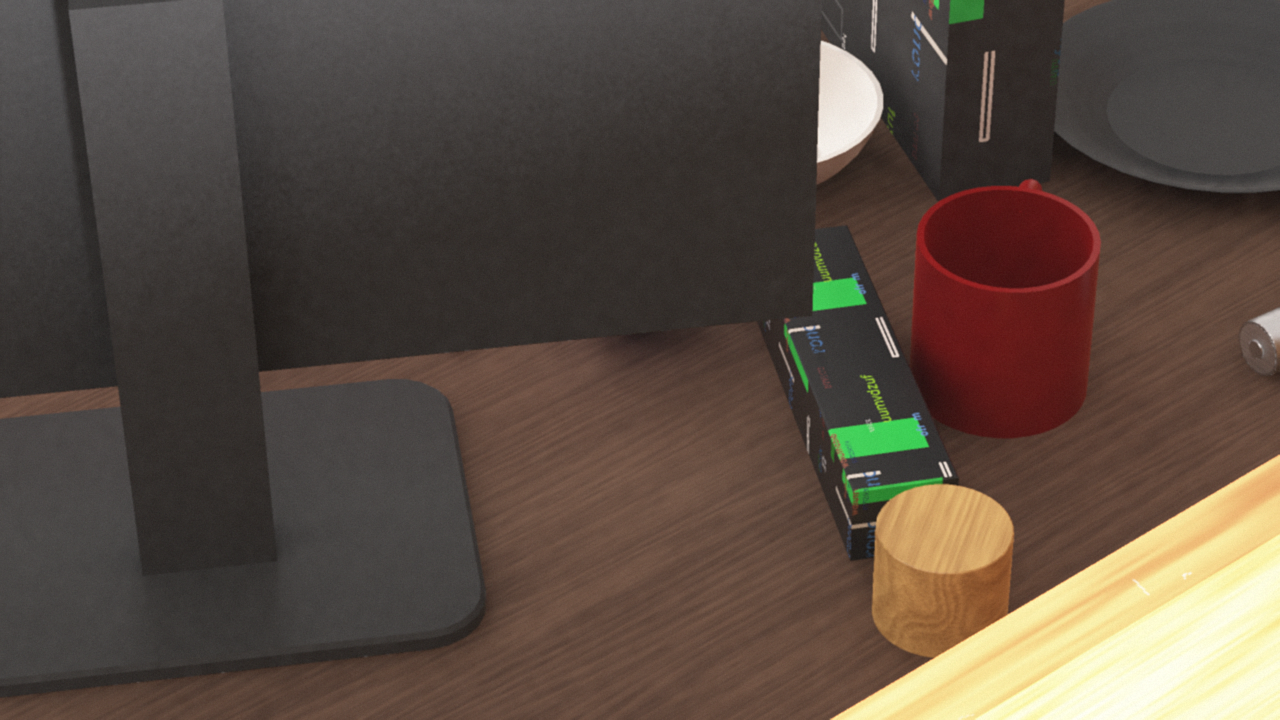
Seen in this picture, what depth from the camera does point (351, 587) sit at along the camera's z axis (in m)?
1.361

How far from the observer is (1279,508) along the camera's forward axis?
789 millimetres

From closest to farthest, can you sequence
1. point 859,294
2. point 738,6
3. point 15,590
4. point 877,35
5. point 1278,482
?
point 1278,482 → point 738,6 → point 15,590 → point 859,294 → point 877,35

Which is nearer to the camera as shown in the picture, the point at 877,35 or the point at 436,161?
the point at 436,161

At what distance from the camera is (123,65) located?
122.0 cm

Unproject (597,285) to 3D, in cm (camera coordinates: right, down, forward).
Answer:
(-1.7, -3.0, 134.8)

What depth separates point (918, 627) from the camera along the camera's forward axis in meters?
1.332

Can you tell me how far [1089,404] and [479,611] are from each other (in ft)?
0.977

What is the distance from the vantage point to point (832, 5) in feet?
5.533

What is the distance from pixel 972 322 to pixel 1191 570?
0.648m

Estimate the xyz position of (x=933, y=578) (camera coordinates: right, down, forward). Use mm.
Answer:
(115, 86, 1314)

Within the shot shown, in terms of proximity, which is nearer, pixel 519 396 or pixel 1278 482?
pixel 1278 482

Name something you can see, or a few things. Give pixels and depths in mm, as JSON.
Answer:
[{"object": "cylinder", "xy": [940, 567], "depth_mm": 1314}, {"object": "mug", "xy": [998, 333], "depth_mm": 1416}]

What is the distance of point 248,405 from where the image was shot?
1.324 metres

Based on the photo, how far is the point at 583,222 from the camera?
1.328 metres

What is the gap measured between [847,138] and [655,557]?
30.3cm

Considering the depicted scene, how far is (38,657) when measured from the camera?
4.362 ft

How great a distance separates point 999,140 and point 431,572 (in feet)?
1.249
